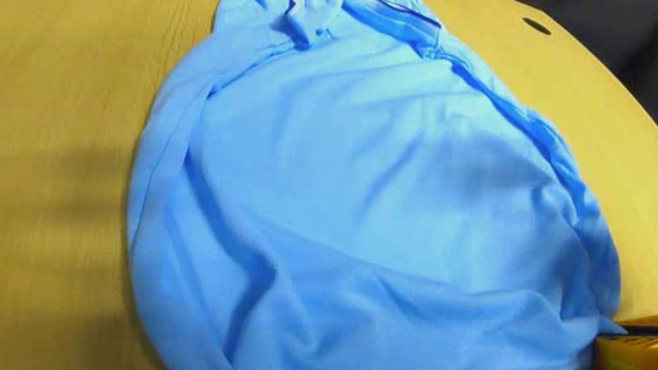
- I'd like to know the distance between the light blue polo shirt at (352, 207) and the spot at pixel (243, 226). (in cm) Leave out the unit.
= 5.8
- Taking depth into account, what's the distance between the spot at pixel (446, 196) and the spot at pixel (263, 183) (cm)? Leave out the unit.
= 10.3
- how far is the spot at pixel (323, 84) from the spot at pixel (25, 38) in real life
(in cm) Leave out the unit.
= 25.5
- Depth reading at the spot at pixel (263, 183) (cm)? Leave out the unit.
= 20.1
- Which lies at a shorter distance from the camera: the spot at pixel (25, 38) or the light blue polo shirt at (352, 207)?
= light blue polo shirt at (352, 207)
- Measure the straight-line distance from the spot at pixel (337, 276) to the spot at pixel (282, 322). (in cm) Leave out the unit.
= 3.4
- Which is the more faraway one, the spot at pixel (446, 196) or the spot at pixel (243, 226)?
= spot at pixel (446, 196)
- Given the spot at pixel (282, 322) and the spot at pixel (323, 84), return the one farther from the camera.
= spot at pixel (323, 84)
